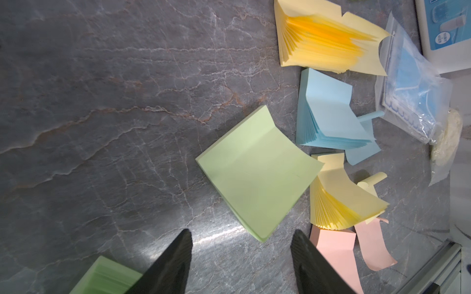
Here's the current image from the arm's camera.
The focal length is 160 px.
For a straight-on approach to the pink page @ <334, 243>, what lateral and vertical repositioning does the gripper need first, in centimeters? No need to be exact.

Right by 11 cm, then down by 10 cm.

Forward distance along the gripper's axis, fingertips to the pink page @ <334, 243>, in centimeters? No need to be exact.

Roughly 6 cm.

